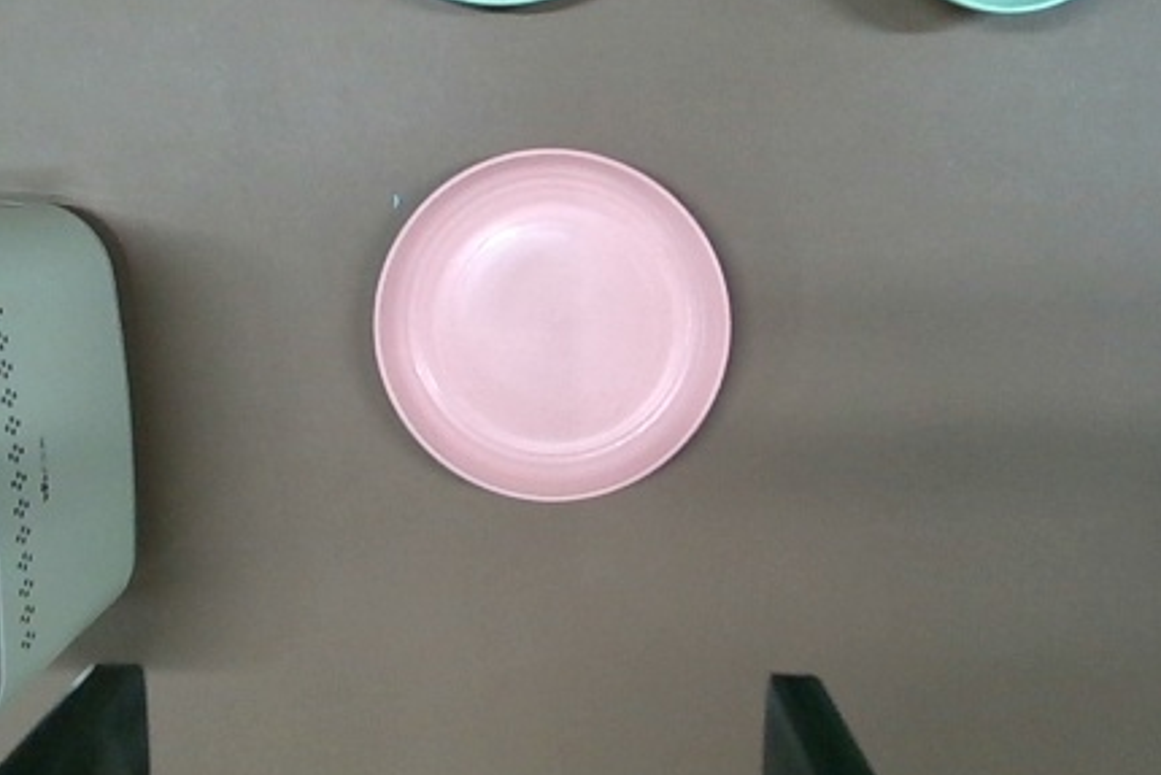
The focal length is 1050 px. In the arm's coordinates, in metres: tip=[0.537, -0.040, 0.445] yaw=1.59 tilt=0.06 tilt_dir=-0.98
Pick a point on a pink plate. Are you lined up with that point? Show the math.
Pink plate: pixel (554, 311)
Where the gripper would land: (545, 350)
Error right in the image ≈ 0.006 m
Error up in the image ≈ 0.022 m
Image right, in the arm's axes = (cos(yaw), sin(yaw)) = (cos(1.59), sin(1.59)) = (-0.019, 1.000)
Image up, in the arm's axes = (-sin(yaw), cos(yaw)) = (-1.000, -0.019)
Move = error right * image right + error up * image up = 0.006 * (-0.019, 1.000) + 0.022 * (-1.000, -0.019) = (-0.022, 0.006) m
New position = tip + move = (0.537, -0.040) + (-0.022, 0.006) = (0.515, -0.034) m
Distance to move = sqrt((-0.022)^2 + 0.006^2) = 0.023 m
Lined up (within 0.02 m)? 0.023 >= 0.02, so no
